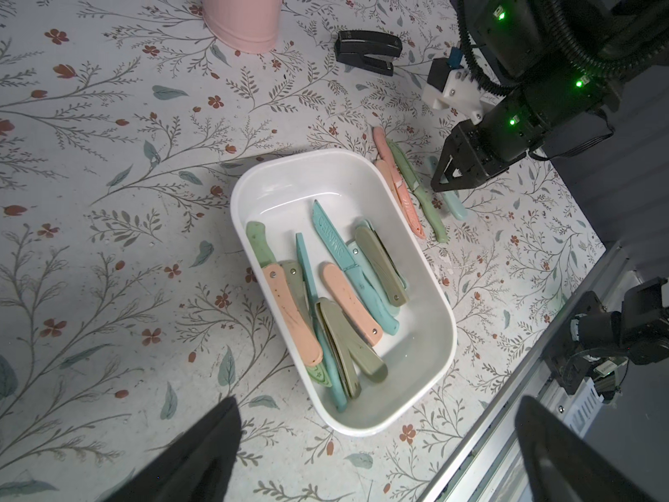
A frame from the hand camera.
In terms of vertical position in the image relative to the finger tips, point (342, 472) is further down.
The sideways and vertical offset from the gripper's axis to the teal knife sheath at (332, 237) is 5.2 cm left and 4.9 cm down.
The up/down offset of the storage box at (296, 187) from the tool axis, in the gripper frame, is 0.3 cm up.
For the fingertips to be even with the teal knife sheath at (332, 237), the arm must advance 24.1 cm.
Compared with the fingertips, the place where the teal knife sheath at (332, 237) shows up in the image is higher.
